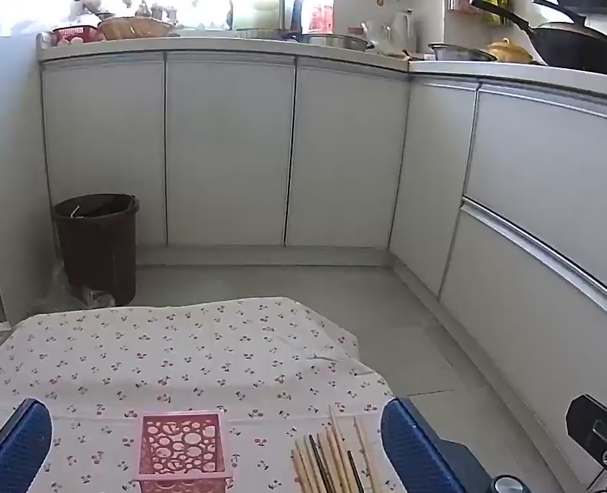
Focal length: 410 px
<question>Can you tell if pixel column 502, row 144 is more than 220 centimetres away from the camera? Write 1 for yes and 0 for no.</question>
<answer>0</answer>
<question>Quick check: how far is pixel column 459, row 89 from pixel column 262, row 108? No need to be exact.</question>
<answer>about 61 centimetres</answer>
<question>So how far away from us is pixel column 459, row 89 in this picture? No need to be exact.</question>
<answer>about 105 centimetres</answer>
